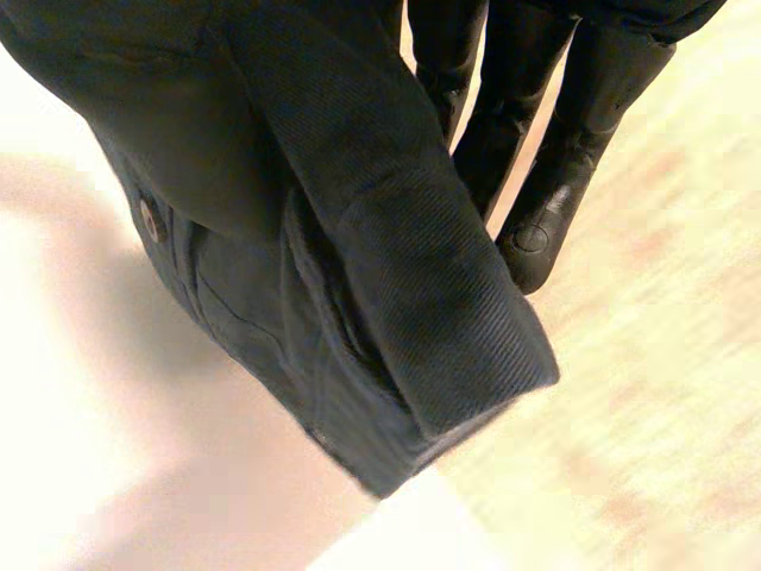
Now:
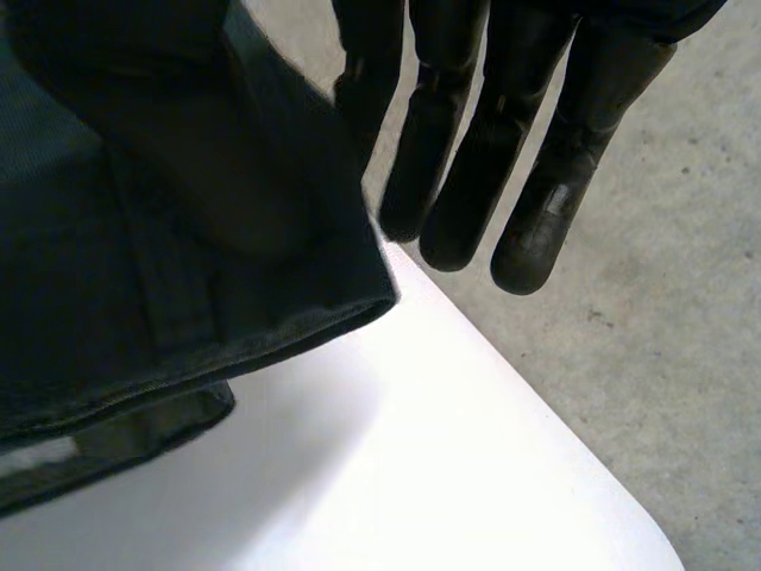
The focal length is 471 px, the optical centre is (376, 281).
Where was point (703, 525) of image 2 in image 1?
out of view
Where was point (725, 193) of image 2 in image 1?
[710, 448]
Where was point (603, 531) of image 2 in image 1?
out of view
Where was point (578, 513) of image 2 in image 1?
out of view
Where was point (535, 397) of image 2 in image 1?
out of view
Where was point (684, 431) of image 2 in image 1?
out of view
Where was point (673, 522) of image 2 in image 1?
out of view
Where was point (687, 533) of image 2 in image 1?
out of view
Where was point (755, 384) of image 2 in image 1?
out of view
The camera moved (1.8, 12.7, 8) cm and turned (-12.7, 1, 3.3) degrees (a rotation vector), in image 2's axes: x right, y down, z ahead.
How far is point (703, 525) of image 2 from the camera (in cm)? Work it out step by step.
In image 1: out of view, so can't triangulate
Depth by eye ~ 49.9 cm
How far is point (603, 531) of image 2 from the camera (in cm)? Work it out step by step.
In image 1: out of view, so can't triangulate
Depth by eye ~ 40.6 cm
